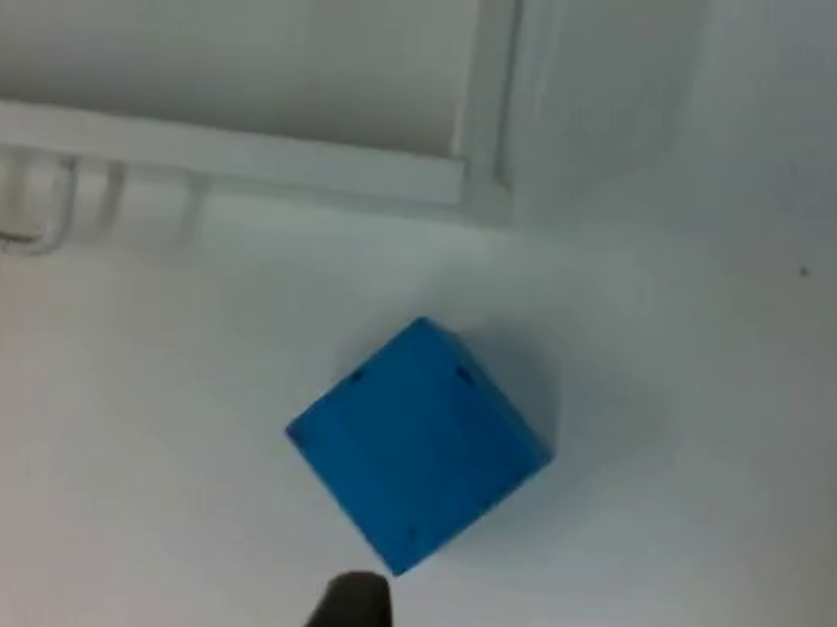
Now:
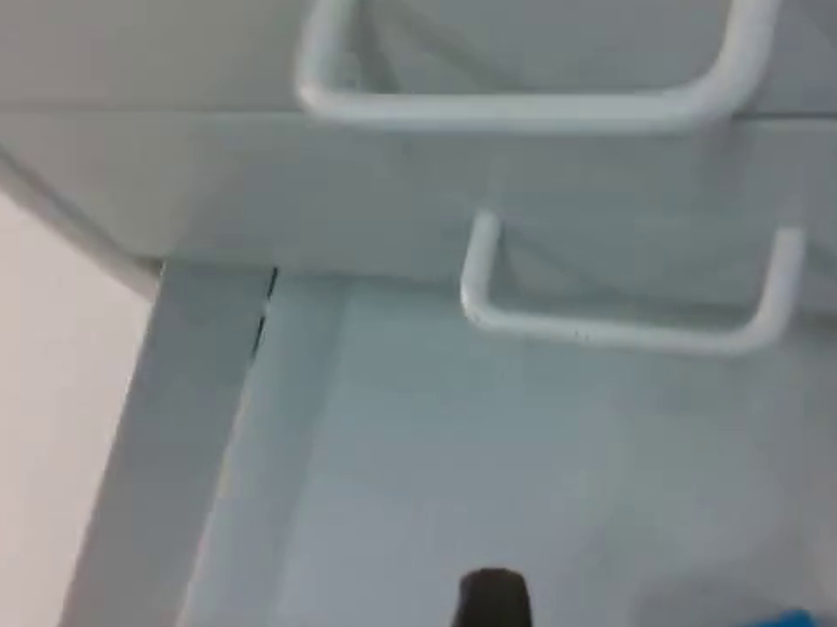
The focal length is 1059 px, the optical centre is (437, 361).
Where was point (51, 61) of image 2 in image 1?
out of view
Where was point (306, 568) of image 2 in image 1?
out of view
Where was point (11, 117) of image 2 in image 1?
out of view
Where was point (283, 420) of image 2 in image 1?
out of view
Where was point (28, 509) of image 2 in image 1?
out of view
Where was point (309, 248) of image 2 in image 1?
out of view
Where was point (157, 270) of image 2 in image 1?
out of view
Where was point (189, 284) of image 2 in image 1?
out of view
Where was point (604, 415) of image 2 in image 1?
out of view
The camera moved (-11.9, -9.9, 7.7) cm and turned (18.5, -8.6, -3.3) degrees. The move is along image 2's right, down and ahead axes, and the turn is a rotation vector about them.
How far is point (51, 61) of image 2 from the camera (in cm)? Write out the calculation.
Match in image 1: out of view, so can't triangulate
Estimated depth: about 22.0 cm
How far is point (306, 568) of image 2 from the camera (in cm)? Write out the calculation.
Match in image 1: out of view, so can't triangulate
Estimated depth: about 36.3 cm
